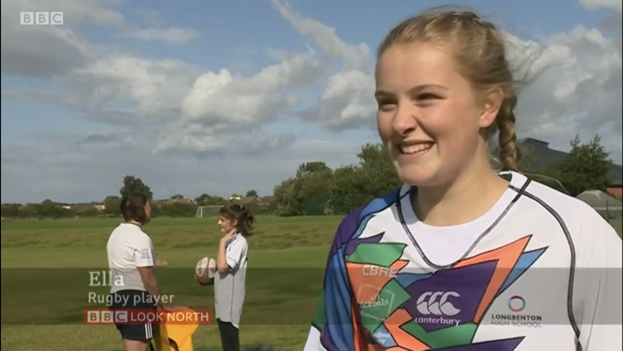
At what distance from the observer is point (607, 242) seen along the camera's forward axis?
988mm

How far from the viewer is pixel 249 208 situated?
5.13m

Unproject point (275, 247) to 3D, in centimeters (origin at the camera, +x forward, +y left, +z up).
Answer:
(1555, 83, -165)

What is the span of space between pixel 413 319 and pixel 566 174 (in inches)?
140

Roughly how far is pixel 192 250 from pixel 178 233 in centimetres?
145

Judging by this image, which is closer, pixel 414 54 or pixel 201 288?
pixel 414 54

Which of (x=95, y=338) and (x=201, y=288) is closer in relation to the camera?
(x=95, y=338)

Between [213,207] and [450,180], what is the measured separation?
5012 millimetres

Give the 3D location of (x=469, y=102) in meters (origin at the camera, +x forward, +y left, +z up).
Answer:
(1.08, -0.25, 0.12)

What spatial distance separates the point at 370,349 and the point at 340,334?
58 millimetres

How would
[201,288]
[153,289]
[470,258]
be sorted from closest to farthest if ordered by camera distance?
[470,258] < [153,289] < [201,288]

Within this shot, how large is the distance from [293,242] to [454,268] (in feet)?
46.2

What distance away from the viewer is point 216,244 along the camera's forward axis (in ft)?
33.0

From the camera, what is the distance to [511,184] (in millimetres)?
1104

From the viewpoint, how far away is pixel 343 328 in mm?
1139

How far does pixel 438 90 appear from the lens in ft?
3.43

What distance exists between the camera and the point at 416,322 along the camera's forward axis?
108 centimetres

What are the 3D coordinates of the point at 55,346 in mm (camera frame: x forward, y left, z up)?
(5387, 2029, -1352)

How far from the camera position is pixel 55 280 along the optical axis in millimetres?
11977

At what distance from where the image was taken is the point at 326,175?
598cm

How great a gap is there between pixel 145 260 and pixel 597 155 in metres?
3.29

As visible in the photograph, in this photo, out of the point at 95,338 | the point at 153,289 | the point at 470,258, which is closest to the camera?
the point at 470,258

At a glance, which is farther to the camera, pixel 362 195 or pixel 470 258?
pixel 362 195
